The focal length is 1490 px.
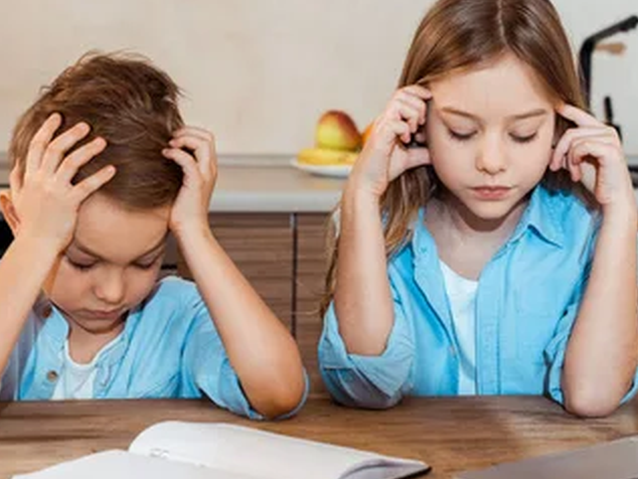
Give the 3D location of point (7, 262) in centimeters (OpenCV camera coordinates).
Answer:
(-30, 2, 147)

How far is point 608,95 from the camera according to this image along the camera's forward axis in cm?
333

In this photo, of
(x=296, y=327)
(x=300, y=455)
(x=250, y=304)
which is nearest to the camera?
(x=300, y=455)

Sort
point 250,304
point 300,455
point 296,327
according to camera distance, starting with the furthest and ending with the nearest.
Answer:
point 296,327, point 250,304, point 300,455

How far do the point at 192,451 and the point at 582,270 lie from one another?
65 centimetres

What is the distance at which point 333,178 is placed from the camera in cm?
292

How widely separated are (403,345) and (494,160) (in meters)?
0.22

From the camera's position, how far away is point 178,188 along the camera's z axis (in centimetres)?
156

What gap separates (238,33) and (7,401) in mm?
1739

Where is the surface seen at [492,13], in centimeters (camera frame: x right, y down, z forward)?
(20, -26, 167)

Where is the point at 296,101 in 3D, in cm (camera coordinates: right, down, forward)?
(-5, -30, 322)

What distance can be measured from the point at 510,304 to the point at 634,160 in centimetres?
169

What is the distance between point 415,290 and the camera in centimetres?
177

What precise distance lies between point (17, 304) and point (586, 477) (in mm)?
573

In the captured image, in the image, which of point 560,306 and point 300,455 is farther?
point 560,306

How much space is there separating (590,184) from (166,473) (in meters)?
0.67

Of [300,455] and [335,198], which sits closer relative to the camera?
[300,455]

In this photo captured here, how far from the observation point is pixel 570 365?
153 cm

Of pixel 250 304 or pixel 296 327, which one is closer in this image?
pixel 250 304

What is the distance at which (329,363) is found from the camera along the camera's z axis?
5.25 ft

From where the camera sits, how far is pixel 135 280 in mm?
1538

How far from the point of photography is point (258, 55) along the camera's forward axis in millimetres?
3192

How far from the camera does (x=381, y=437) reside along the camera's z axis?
1416mm
